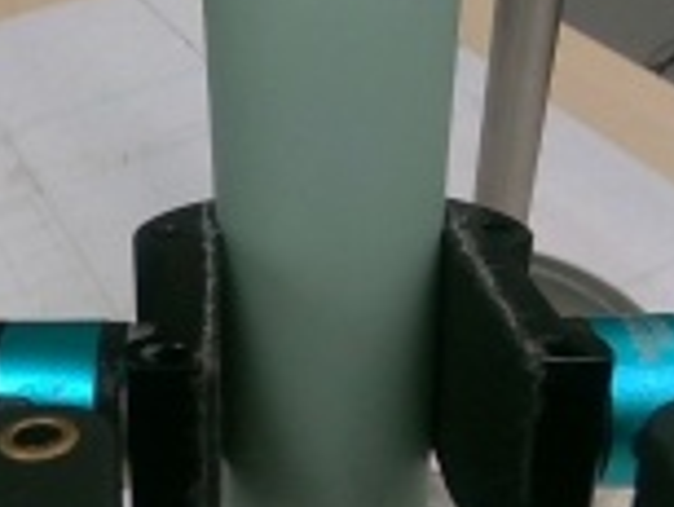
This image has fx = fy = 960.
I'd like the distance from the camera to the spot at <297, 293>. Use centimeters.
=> Looks like 9 cm.
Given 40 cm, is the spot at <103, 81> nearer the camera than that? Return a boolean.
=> false
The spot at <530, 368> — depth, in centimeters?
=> Estimated at 8 cm.
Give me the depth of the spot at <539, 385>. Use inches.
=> The camera is 3 in from the spot at <539, 385>.
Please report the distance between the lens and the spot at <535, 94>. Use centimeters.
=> I'd estimate 31 cm.
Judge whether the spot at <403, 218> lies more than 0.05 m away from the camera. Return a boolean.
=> true
